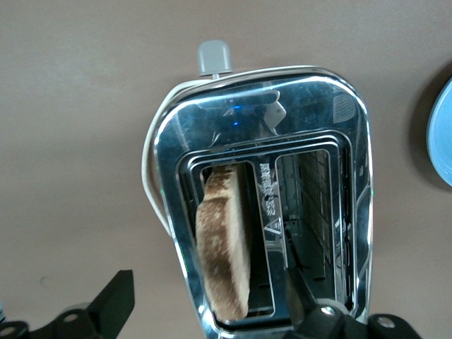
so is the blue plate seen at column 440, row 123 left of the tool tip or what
No.
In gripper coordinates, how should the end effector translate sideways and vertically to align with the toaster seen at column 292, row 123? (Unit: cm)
5.2 cm right and 9.3 cm up.
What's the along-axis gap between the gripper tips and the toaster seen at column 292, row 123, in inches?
0.8 in.
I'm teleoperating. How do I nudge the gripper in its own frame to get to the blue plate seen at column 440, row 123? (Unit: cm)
28.1 cm right, 10.9 cm up and 19.3 cm forward.
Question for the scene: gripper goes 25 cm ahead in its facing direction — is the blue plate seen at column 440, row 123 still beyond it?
No.
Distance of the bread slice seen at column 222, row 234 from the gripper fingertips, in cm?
2.7 cm.
